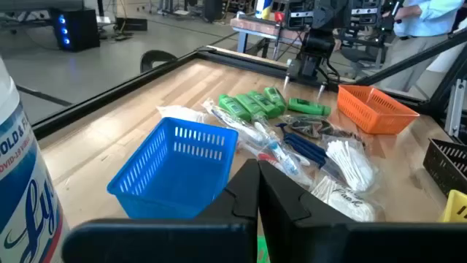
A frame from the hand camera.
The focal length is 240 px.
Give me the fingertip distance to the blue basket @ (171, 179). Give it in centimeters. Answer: 23.6cm.
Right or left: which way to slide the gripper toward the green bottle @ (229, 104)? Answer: Left.
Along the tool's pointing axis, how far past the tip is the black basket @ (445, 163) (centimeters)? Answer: 23.9cm.
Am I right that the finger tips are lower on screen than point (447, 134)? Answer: Yes.
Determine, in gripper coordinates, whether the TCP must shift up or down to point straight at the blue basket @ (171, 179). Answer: Down.
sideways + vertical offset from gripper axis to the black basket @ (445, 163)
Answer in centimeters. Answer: 32.5cm to the right and 11.6cm down.
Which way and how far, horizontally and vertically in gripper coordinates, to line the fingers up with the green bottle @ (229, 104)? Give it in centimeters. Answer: 2.3cm to the left and 5.4cm down.
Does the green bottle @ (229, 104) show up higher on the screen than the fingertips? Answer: Yes.
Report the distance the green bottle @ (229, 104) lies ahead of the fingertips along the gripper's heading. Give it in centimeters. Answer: 37.7cm.
